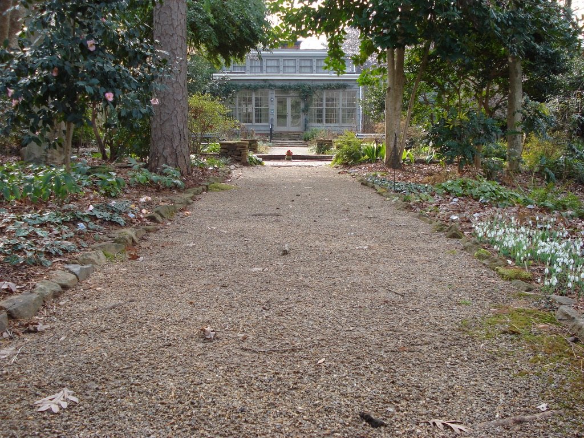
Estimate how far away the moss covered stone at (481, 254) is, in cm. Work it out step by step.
Edges: (474, 254), (491, 254)
Physical size ≈ 14.1 cm
Size in the image = 491 − 474 = 17 px
Focal length ≈ 510 px
Distance from the camera = focal length × physical size ÷ size in the image = 510 × 14.1 ÷ 17 = 423.0 cm
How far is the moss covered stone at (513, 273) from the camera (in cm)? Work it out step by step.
Edges: (497, 273), (531, 274)
Physical size ≈ 24.7 cm
Size in the image = √((531 − 497)² + (274 − 273)²) = 34 px
Distance from the camera = focal length × physical size ÷ size in the image = 510 × 24.7 ÷ 34 = 370.5 cm
